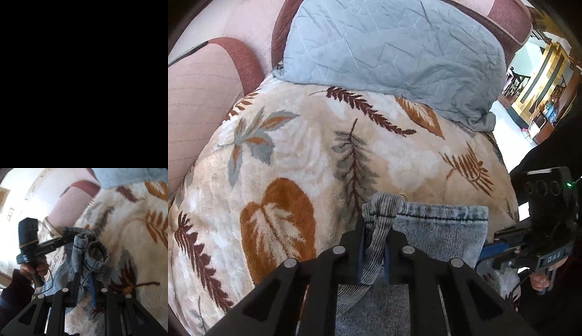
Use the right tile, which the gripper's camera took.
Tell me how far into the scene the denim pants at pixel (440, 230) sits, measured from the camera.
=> I'd say 11.6 centimeters.
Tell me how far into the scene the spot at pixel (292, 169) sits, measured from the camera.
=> I'd say 18.4 centimeters.
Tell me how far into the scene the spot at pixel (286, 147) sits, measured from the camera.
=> I'd say 20.1 centimeters.
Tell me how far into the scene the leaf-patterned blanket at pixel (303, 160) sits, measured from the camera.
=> I'd say 19.3 centimeters.
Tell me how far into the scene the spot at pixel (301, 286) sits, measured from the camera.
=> I'd say 6.1 centimeters.
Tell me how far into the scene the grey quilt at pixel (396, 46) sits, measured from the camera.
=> I'd say 26.9 centimeters.
